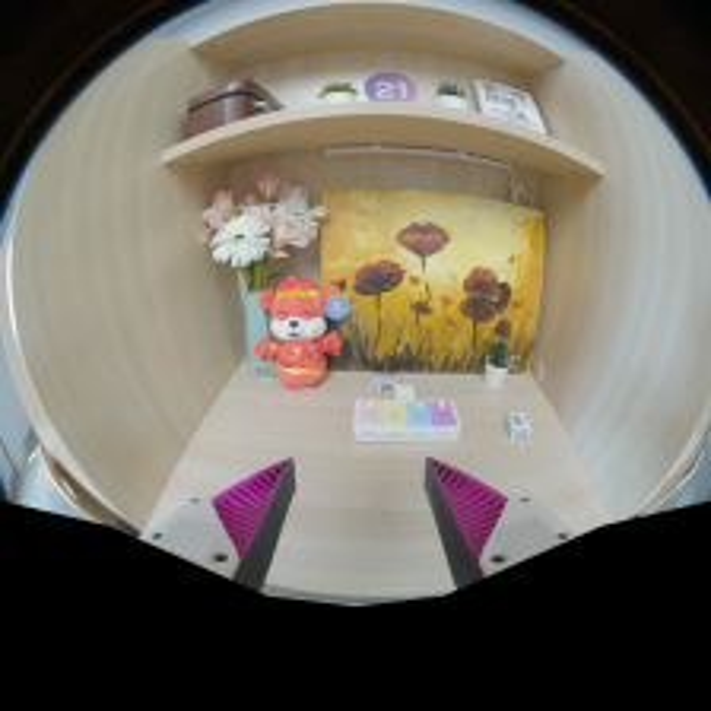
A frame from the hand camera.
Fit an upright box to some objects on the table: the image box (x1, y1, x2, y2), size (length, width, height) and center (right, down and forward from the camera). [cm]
- small white box: [505, 413, 533, 441], [5.0, 3.6, 2.4], [30.1, 13.4, 43.8] cm
- white pill organizer box: [352, 400, 460, 441], [17.9, 6.6, 3.9], [8.7, 11.8, 46.1] cm

